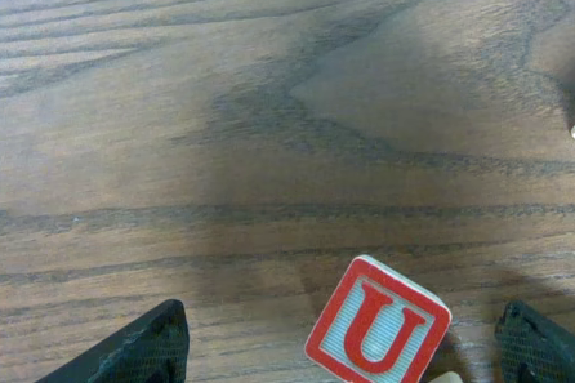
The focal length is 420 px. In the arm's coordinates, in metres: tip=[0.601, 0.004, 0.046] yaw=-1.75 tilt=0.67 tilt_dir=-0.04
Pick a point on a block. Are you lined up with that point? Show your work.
Block: at (383, 323)
Going straight down, the gripper lands at: (342, 316)
Offset right in the image ≈ 0.011 m
Offset up in the image ≈ -0.002 m
Image right, in the arm's axes = (cos(yaw), sin(yaw)) = (cos(-1.75), sin(-1.75)) = (-0.178, -0.984)
Image up, in the arm's axes = (-sin(yaw), cos(yaw)) = (0.984, -0.178)
Move = offset right × image right + offset up × image up = 0.011 × (-0.178, -0.984) + (-0.002) × (0.984, -0.178) = (-0.004, -0.010) m
New position = tip + move = (0.601, 0.004) + (-0.004, -0.010) = (0.597, -0.006) m
Distance to move = √((-0.004)² + (-0.010)²) = 0.011 m
Lined up (within 0.02 m)? 0.011 < 0.02, so yes
